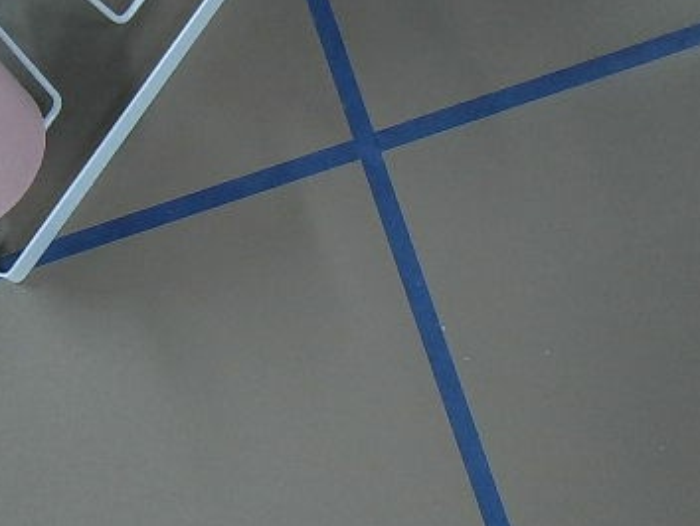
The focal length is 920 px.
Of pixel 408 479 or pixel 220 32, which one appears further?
pixel 220 32

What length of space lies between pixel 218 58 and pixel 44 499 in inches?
8.53

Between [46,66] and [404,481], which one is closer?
[404,481]

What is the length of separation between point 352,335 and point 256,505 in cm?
8.6

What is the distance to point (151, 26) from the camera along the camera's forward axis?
441 mm

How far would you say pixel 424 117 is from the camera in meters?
0.426

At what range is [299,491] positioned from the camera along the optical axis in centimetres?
39.9

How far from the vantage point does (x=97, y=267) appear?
42.3 centimetres

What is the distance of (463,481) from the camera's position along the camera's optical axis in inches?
15.54

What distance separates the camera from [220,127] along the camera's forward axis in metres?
0.432

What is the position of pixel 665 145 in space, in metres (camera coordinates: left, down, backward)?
(-0.143, -0.053, -0.416)

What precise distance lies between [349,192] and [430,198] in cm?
3.7

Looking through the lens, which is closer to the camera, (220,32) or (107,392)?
(107,392)

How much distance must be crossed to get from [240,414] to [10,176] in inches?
5.44

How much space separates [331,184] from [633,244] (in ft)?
0.455

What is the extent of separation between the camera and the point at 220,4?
17.39 inches

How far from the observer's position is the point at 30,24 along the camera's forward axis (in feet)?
1.461

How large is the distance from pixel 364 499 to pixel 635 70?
9.05 inches

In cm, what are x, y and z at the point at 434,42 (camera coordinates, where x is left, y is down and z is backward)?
(-3.9, -10.2, -43.2)

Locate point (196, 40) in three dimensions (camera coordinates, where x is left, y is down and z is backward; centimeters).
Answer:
(7.2, -10.4, -44.0)

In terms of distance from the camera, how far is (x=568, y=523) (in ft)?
1.275
